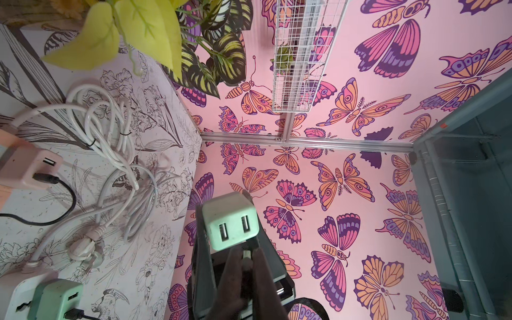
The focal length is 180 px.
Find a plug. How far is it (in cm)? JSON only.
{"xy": [230, 215], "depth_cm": 14.0}
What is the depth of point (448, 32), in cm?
40.6
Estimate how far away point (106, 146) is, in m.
0.333
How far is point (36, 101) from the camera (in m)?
0.248
